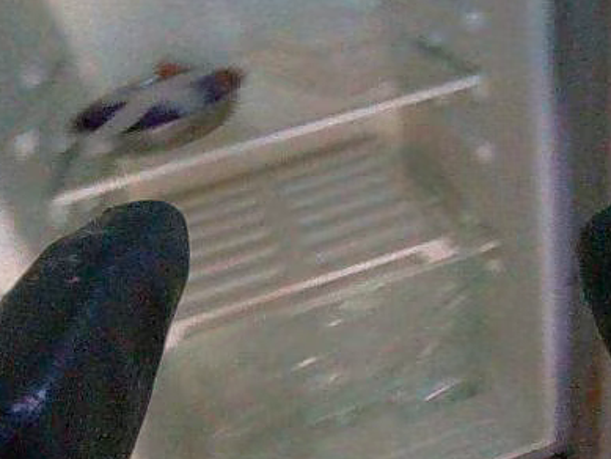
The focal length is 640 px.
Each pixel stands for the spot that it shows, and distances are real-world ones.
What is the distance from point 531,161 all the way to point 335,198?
0.820 ft

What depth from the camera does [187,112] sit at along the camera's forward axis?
539 mm

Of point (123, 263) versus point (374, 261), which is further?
point (374, 261)

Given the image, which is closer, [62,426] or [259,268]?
[62,426]

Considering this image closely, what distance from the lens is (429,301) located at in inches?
26.30

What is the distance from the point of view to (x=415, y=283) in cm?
65.0

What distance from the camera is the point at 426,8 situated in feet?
2.020

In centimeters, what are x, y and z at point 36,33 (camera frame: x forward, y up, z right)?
(57.7, 17.4, -23.8)

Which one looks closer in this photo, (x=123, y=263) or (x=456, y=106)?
(x=123, y=263)

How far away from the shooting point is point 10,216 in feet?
1.433

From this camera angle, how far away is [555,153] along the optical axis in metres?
0.499

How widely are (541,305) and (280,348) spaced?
0.264 meters

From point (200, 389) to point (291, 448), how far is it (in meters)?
0.132

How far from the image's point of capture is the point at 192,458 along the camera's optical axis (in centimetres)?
71.3

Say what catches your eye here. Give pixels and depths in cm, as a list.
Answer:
- dish [160, 104]: 55.3 cm

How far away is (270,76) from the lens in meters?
0.609

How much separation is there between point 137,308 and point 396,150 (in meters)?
0.737

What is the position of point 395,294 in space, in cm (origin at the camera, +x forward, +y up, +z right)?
(65.2, -6.6, 9.1)
